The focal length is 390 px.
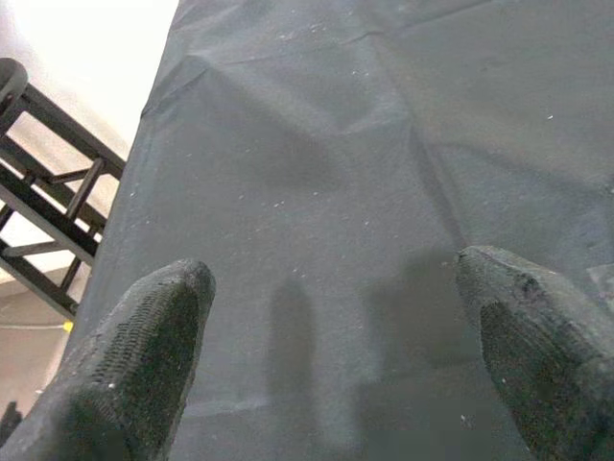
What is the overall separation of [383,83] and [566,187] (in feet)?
0.360

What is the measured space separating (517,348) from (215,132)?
0.209 meters

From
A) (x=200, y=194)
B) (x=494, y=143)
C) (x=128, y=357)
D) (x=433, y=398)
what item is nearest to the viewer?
(x=128, y=357)

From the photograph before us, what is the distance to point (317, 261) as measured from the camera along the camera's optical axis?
17.0cm

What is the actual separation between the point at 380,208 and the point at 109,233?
5.93 inches

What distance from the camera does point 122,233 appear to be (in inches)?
8.45

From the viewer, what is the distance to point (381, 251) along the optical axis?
16.3 centimetres

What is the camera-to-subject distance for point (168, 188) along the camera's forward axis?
0.740ft

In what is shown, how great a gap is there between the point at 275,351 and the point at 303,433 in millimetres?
32

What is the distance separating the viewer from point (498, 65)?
194 mm

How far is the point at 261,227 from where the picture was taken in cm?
19.0

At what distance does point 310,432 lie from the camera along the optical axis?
13.4cm

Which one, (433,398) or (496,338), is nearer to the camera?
(496,338)

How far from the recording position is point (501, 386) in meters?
0.083

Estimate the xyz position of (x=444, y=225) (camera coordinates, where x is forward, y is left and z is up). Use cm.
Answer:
(15.8, -5.5, 0.2)

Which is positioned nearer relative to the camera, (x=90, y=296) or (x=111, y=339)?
(x=111, y=339)

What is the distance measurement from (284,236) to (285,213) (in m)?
0.013

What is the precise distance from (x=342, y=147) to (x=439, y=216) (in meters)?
0.065

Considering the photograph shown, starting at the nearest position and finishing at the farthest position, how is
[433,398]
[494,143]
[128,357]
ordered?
[128,357] < [433,398] < [494,143]

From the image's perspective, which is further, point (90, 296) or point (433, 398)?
point (90, 296)

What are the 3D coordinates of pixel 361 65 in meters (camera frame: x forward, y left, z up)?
(0.229, -0.030, 0.097)

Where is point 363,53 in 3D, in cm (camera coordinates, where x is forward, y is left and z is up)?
(23.5, -3.2, 10.7)

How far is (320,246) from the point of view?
0.570ft
